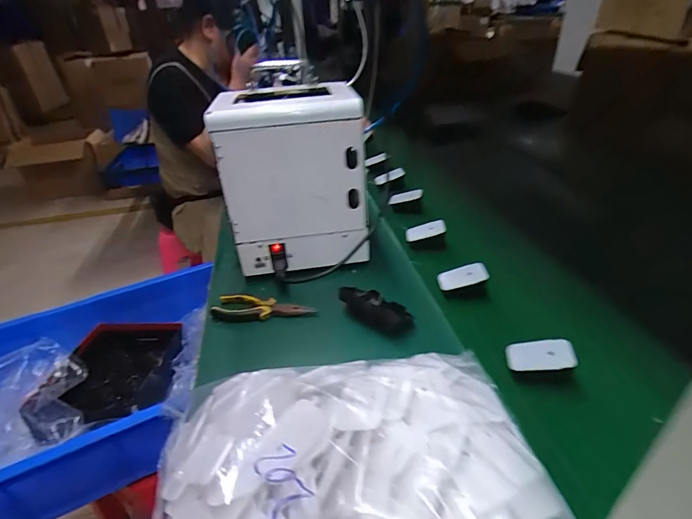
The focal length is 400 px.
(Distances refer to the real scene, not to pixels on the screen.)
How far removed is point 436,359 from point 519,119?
1.387 m

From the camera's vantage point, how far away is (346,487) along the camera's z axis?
0.323m

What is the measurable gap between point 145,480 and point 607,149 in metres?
1.812

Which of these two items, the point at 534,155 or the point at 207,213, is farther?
the point at 534,155

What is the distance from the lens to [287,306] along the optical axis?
0.603 meters

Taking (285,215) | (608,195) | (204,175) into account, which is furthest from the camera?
(608,195)

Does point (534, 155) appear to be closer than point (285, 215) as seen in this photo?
No

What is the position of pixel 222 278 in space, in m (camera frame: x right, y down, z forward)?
(-0.234, 0.035, 0.755)

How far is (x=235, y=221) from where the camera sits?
624mm

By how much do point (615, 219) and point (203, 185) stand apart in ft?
5.384

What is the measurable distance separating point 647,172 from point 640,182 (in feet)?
0.134

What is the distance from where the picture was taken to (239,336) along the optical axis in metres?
0.594

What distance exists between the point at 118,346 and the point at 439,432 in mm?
773

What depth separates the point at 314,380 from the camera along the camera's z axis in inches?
15.27

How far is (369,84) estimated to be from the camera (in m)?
1.012

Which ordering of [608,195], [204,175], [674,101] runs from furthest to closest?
[608,195]
[674,101]
[204,175]

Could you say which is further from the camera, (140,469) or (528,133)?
(528,133)

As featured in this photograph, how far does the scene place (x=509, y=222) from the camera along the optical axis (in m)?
1.904

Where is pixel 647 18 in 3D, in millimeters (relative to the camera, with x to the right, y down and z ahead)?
(1060, -846, 1403)

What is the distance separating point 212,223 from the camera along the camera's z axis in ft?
4.152

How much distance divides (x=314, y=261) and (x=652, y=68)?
4.973 ft

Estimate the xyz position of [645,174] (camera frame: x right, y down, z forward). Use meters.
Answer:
(1.171, -0.334, 1.563)

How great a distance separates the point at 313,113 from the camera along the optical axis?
21.89 inches
